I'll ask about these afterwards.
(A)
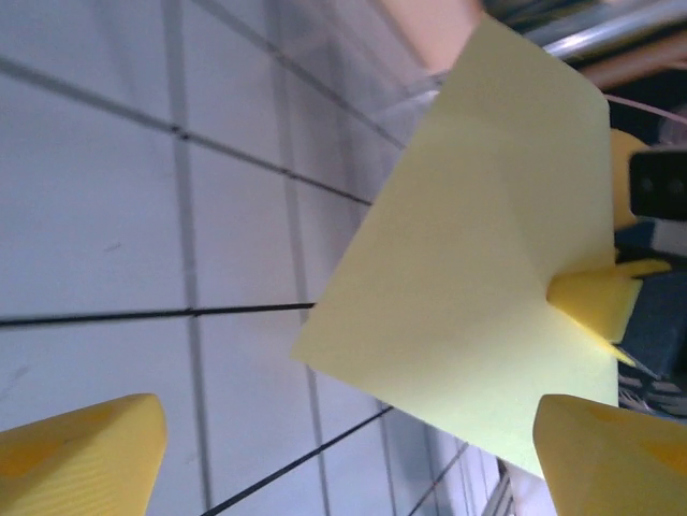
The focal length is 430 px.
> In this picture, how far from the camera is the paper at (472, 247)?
roughly 21.5 cm
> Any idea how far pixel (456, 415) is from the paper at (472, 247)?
roughly 8.9 cm
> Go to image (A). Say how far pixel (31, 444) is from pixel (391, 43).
roughly 64.7 cm
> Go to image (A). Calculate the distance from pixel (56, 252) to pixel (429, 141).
roughly 17.2 cm
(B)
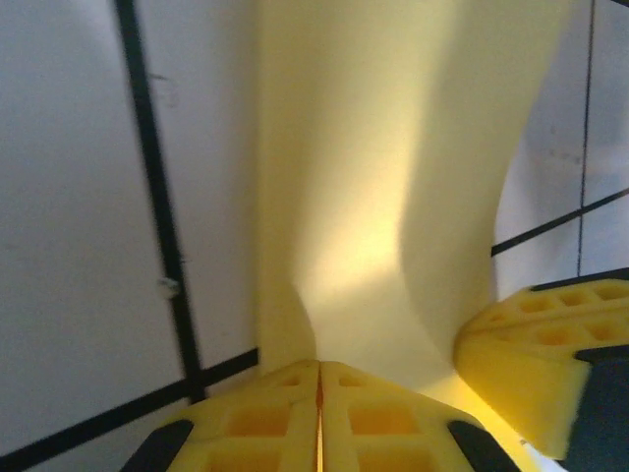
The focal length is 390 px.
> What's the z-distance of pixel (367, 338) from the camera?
roughly 10.5 cm
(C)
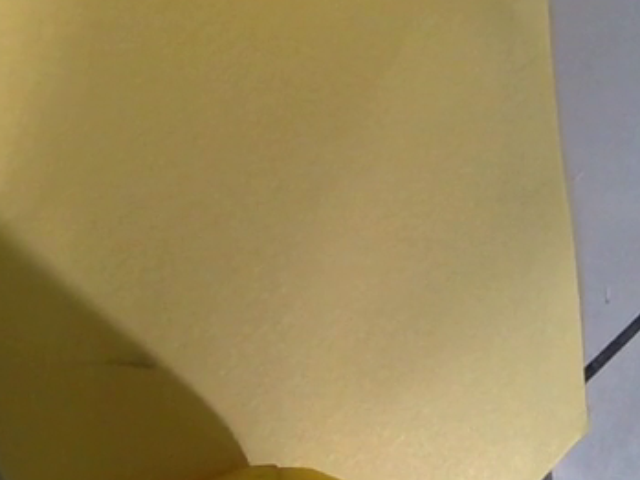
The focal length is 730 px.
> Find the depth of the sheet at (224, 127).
roughly 7.9 cm
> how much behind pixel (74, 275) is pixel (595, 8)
roughly 5.3 cm
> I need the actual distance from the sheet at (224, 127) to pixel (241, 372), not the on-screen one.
roughly 3.0 cm
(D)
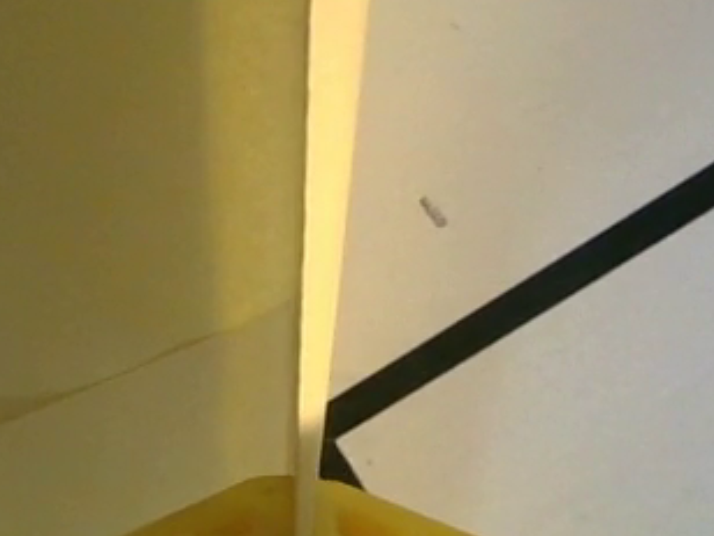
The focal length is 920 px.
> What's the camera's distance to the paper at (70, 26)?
roughly 10.7 cm
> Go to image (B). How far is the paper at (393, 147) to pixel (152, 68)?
roughly 6.1 cm
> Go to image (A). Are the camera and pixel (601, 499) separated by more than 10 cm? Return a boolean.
false
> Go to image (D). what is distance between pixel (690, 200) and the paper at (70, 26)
roughly 7.3 cm
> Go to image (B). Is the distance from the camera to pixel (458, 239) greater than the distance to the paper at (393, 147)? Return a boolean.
true
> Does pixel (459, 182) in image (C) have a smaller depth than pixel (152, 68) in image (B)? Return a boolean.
false
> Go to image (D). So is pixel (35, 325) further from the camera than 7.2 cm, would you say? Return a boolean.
true
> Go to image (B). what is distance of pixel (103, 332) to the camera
roughly 6.7 cm
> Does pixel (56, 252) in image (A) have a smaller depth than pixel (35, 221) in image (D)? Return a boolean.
false
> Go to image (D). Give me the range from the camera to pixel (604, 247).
roughly 10.1 cm
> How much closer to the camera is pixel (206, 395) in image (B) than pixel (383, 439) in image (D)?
2.5 cm
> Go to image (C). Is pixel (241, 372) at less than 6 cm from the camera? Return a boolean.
false
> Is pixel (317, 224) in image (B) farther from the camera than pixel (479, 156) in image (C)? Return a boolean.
false
